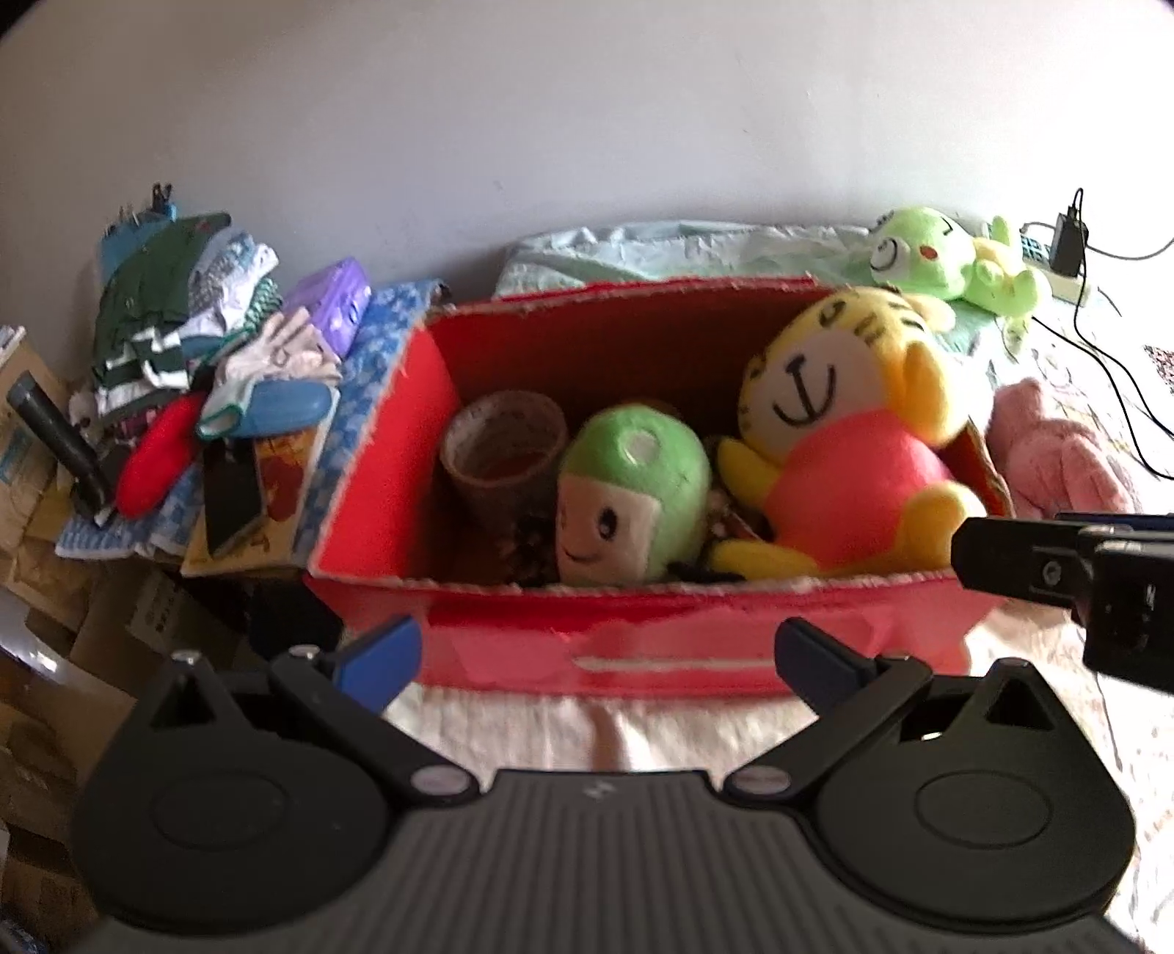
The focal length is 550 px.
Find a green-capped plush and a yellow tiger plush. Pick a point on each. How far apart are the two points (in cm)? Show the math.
Green-capped plush: pixel (632, 492), depth ~ 23.5 cm
Yellow tiger plush: pixel (844, 434), depth ~ 22.5 cm
Offset across the image ~ 9.8 cm
Depth offset = 23.5 - 22.5 = 1.0 cm
Total distance = sqrt(offset across the image**2 + depth offset**2) = sqrt(9.8**2 + 1.0**2) = 9.9 cm
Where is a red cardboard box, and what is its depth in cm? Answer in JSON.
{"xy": [632, 646], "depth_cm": 21.4}
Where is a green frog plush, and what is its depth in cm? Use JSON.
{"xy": [947, 254], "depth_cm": 39.8}
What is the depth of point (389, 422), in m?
0.27
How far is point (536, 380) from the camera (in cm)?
35.1
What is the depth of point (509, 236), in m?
0.65
